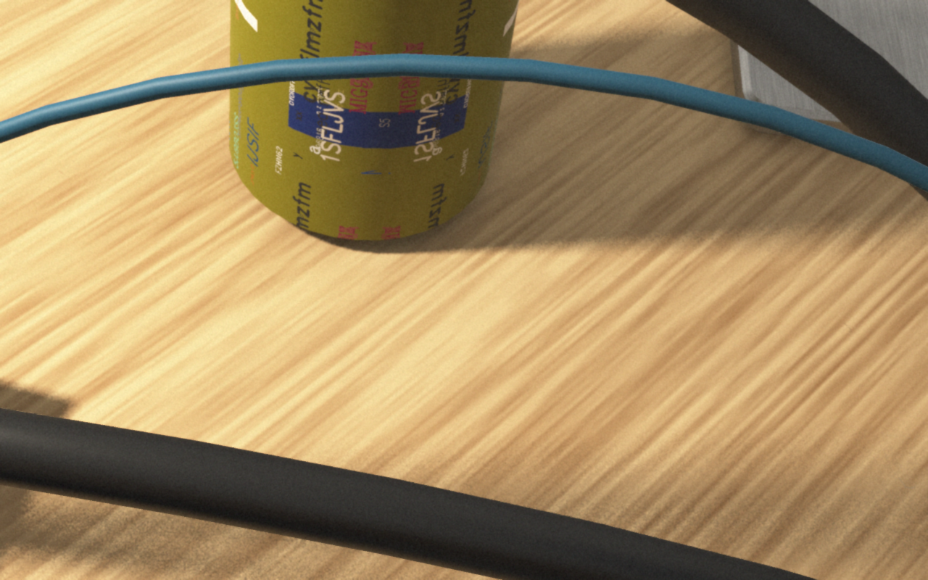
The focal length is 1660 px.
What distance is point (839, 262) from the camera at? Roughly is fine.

I'd estimate 19 inches.

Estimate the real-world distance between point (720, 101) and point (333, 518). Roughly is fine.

They're about 4 inches apart.

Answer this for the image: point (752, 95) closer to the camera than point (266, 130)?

No.

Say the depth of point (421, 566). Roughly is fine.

16 inches from the camera.

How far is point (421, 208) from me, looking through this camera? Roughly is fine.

Depth: 18 inches.

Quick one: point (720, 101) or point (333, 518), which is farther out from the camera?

Point (720, 101), by depth.

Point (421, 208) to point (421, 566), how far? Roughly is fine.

Around 4 inches.

